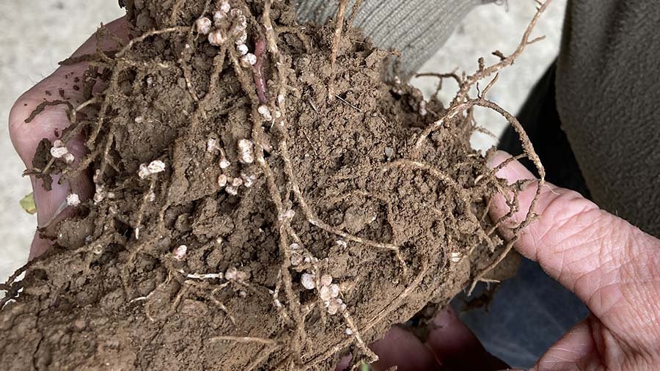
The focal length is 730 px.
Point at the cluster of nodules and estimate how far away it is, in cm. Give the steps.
Pixel: (226, 163)
Opposite edges: (214, 138), (237, 193)
Size in pixels = √((237 − 214)² + (193 − 138)²) = 60 px
Physical size ≈ 1.6 cm
Depth = focal length × physical size ÷ size in pixels = 730 × 1.6 ÷ 60 = 19.5 cm
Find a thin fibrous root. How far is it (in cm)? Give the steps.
Pixel: (272, 193)
Opposite edges: (266, 3), (298, 358)
Size in pixels = √((298 − 266)² + (358 − 3)²) = 356 px
Physical size ≈ 9.4 cm
Depth = focal length × physical size ÷ size in pixels = 730 × 9.4 ÷ 356 = 19.3 cm
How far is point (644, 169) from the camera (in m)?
0.270
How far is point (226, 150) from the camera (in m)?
0.195
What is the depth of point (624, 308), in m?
0.220
